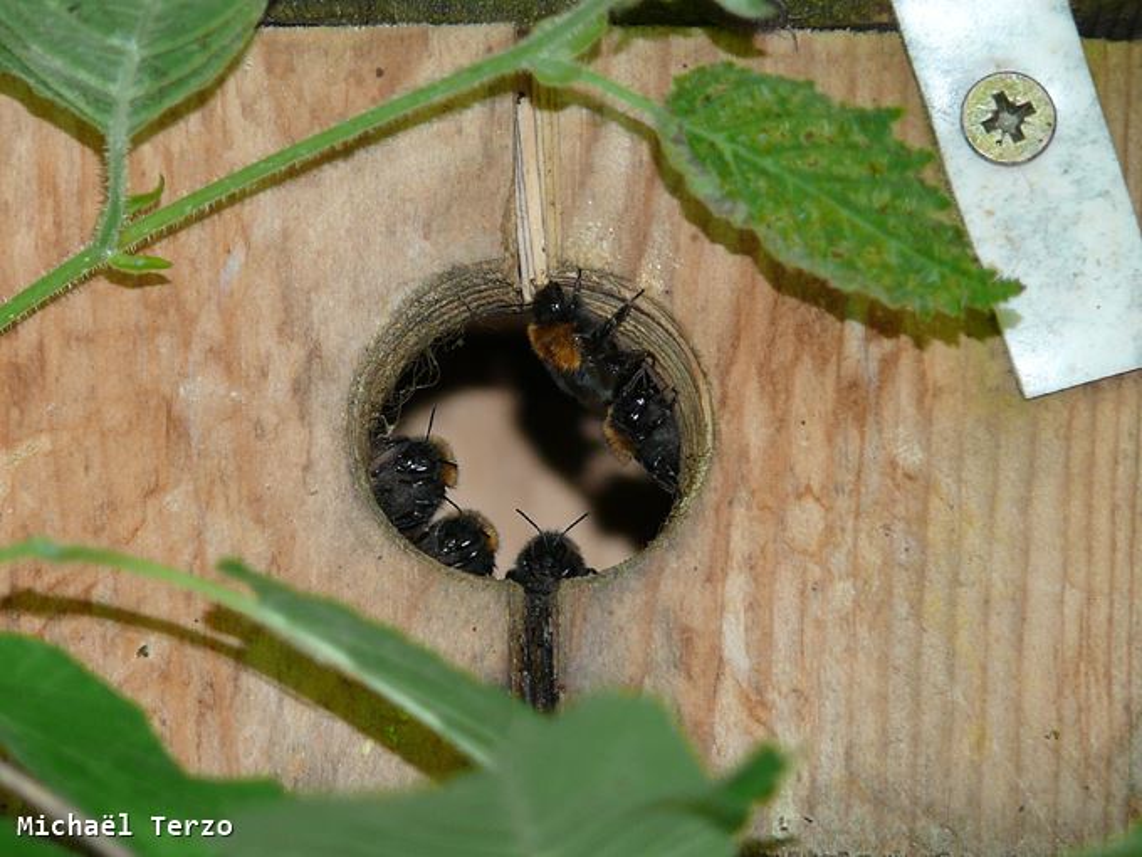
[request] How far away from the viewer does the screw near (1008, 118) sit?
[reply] roughly 18.5 cm
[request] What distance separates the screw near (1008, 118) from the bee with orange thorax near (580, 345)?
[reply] roughly 4.9 cm
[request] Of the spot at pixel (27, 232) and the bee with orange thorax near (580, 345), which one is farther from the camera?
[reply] the bee with orange thorax near (580, 345)
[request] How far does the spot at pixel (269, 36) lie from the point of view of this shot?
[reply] roughly 18.3 cm
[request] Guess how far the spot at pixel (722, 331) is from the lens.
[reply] roughly 18.4 cm
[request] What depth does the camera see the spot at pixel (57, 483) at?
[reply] roughly 18.1 cm
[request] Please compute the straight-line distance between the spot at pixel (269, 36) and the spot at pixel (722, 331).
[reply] roughly 4.2 cm
